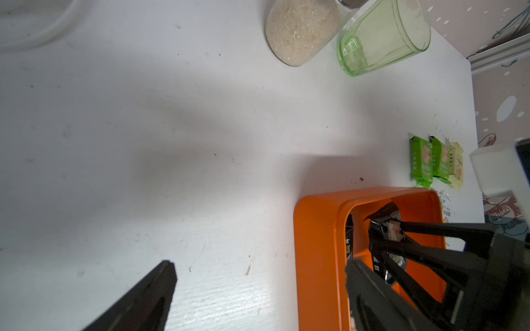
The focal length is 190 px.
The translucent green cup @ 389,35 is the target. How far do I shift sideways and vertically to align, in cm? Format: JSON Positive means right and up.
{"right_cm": 13.3, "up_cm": 11.2}
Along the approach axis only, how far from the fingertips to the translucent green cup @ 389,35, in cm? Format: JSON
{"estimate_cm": 16.6}
